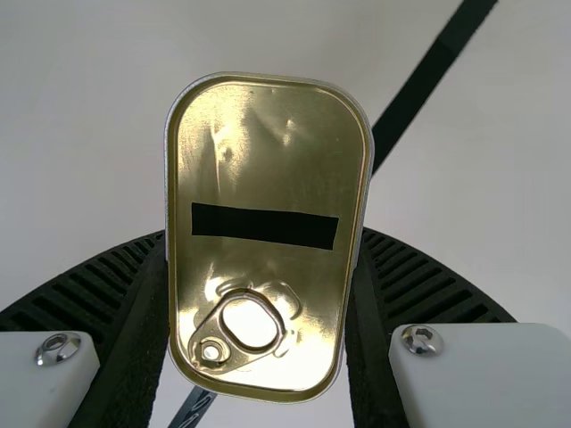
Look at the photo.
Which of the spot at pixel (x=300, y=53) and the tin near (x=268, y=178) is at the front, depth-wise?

The tin near (x=268, y=178)

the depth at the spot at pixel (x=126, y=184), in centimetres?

Roughly 24.3 centimetres

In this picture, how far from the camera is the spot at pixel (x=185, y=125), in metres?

Roughly 0.093 metres

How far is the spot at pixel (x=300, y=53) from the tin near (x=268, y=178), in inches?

Roughly 6.5 inches

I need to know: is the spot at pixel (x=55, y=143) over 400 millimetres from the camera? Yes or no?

No

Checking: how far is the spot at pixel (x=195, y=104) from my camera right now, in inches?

Roughly 3.6 inches

